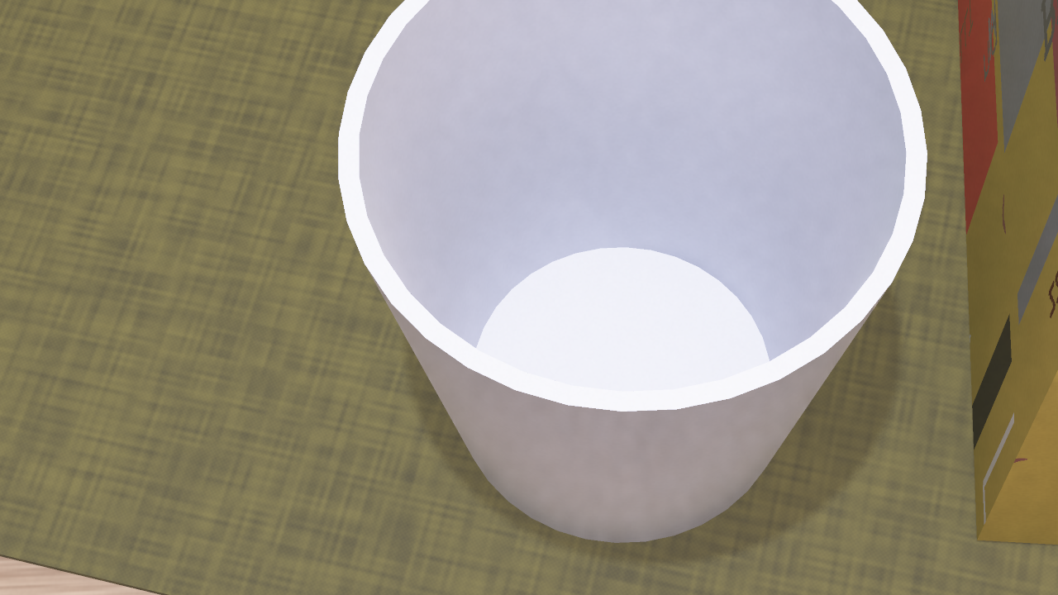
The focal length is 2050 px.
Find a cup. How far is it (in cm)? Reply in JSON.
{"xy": [630, 232], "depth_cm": 37.7}
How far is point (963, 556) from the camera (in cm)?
35.5
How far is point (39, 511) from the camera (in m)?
0.36
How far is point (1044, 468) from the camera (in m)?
0.33
